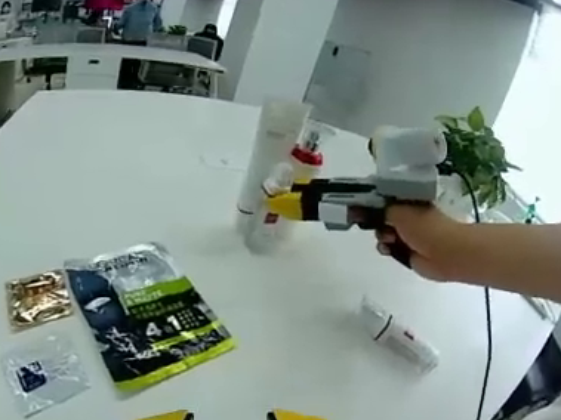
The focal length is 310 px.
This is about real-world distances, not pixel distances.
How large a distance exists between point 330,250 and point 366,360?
18.8 centimetres

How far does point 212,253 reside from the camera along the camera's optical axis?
359 millimetres

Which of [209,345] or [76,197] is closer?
[209,345]

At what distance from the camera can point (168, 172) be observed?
490 millimetres

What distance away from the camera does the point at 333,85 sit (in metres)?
3.425

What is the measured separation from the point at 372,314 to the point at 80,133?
60.3 centimetres

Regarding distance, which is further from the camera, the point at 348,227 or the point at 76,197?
the point at 76,197

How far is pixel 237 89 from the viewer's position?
2.767 metres

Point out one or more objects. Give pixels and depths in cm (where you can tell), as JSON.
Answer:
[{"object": "clear packet", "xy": [45, 374]}, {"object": "table", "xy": [79, 147], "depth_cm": 47.4}, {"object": "gold packet", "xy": [39, 297], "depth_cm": 21.3}]

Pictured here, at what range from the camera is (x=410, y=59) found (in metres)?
2.647

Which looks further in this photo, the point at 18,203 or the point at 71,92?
the point at 71,92

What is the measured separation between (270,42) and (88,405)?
3.004 metres

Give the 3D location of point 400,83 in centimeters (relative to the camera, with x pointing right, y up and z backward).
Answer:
(121.5, 128.3, -277.3)

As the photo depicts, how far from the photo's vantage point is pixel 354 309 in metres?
0.367

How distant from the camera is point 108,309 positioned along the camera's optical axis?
0.236 metres

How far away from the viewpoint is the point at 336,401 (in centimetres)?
24.8

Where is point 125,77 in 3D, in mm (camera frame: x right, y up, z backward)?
(-1517, 1461, -2770)

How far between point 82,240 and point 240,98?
2.749m
